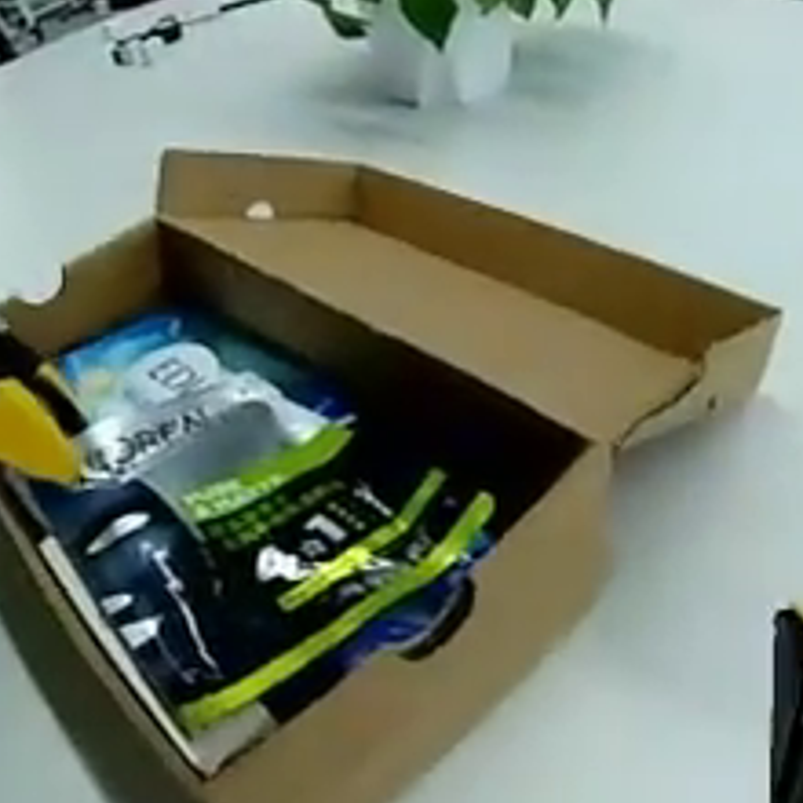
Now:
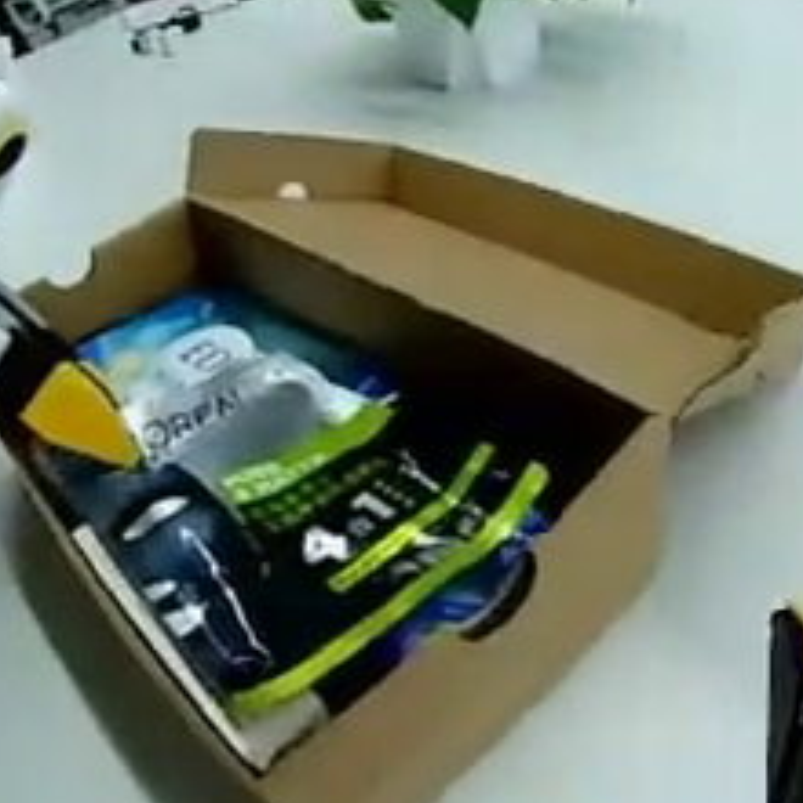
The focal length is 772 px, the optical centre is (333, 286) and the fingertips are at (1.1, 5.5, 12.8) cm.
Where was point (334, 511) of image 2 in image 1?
[288, 532]
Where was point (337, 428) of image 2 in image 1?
[297, 449]
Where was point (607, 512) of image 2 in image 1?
[546, 540]
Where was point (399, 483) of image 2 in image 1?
[352, 506]
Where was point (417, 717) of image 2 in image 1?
[361, 731]
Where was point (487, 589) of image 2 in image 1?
[430, 611]
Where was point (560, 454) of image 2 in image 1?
[506, 482]
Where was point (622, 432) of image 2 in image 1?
[564, 461]
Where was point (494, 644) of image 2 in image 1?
[433, 664]
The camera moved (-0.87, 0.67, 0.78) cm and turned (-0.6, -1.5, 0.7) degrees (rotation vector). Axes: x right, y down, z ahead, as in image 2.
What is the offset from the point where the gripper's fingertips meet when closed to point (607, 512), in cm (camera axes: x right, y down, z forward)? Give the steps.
In image 1: (546, 540)
Lens distortion: too large to triangulate
Depth by eye ~ 20.1 cm
Right of the camera ~ 7.7 cm
Down from the camera ~ 6.4 cm
Offset = (right, down, depth) - fingertips = (7.7, 6.4, 20.1) - (1.1, 5.5, 12.8) = (6.6, 0.9, 7.3) cm
Is that point where the fingertips would close? no
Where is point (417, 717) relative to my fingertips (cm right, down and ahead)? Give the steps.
In image 1: (361, 731)
Lens distortion: too large to triangulate
Depth by eye ~ 17.2 cm
Right of the camera ~ 2.1 cm
Down from the camera ~ 10.9 cm
Offset = (right, down, depth) - fingertips = (2.1, 10.9, 17.2) - (1.1, 5.5, 12.8) = (1.0, 5.4, 4.4) cm
Is that point where the fingertips would close? no
